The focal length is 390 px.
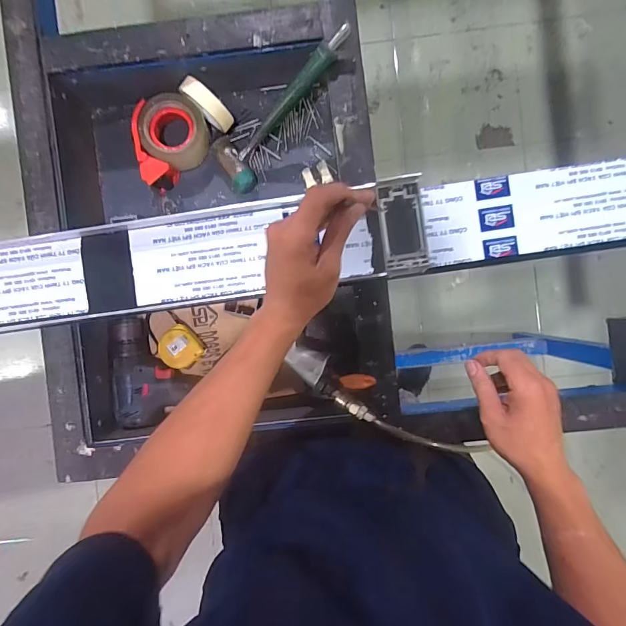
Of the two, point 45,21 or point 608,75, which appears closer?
point 45,21

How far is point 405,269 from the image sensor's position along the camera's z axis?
0.463 meters

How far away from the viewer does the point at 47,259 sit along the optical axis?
518 mm

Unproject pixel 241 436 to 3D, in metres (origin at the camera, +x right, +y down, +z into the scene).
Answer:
(-0.066, 0.114, 0.358)

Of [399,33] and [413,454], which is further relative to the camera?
[399,33]

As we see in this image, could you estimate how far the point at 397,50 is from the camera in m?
1.362

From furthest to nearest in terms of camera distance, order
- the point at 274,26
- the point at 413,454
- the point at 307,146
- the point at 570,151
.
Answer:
the point at 570,151 > the point at 307,146 > the point at 274,26 > the point at 413,454

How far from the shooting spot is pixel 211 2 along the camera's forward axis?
1392 mm

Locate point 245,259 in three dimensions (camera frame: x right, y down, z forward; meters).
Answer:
(-0.089, -0.070, 0.509)

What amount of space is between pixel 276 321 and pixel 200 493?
0.163 metres

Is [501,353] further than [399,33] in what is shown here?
No

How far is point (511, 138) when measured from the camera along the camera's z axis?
1.356 metres

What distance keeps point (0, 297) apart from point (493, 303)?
1.346m

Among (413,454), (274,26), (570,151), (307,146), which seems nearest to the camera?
(413,454)

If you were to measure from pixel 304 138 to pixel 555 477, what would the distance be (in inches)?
23.83

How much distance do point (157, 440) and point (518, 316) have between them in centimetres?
134.6

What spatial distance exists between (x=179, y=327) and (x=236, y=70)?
45.1cm

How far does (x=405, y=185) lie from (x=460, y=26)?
130.9 centimetres

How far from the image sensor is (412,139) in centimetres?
134.7

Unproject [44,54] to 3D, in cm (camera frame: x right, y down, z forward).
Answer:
(-39.2, -37.7, 56.7)

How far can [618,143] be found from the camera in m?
1.310

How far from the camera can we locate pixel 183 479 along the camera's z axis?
323 mm

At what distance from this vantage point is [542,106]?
4.496ft
